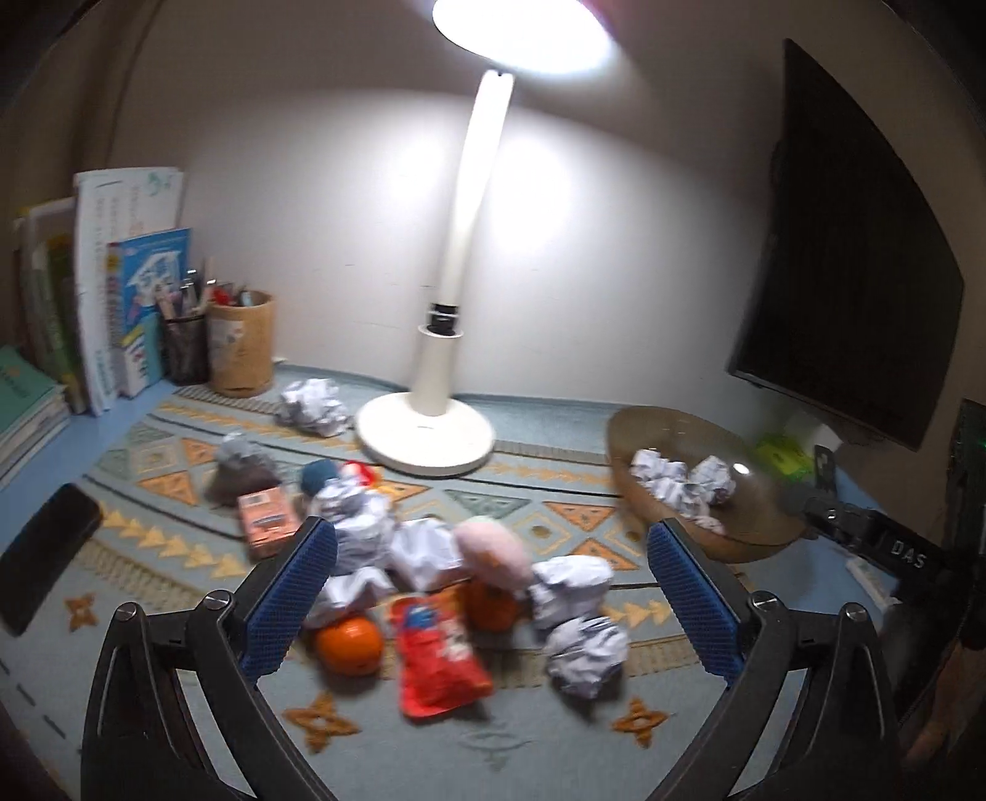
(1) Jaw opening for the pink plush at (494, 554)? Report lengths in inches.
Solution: About 1.3 in.
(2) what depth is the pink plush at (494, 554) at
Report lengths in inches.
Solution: Roughly 7.6 in from the viewpoint.
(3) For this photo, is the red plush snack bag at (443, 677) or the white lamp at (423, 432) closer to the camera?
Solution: The red plush snack bag is in front.
